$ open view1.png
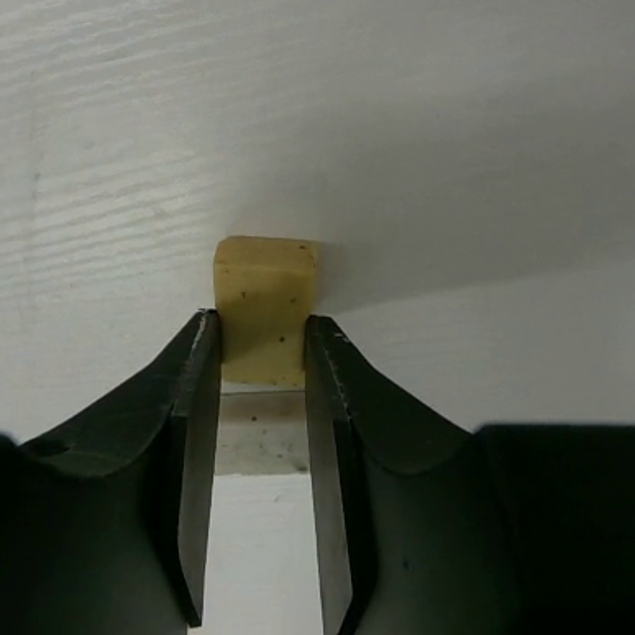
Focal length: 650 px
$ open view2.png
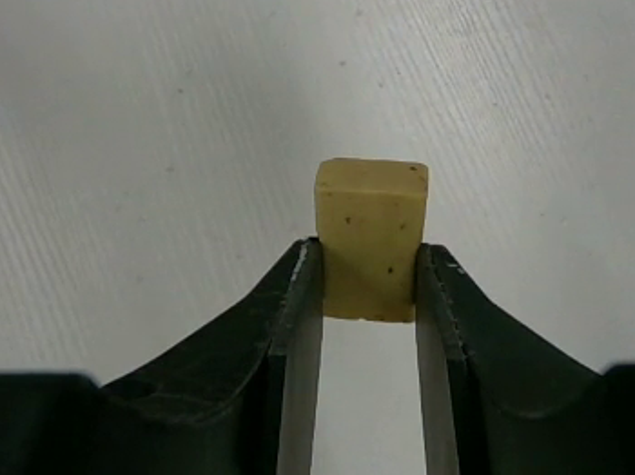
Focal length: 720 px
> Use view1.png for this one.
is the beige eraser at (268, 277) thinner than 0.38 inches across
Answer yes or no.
no
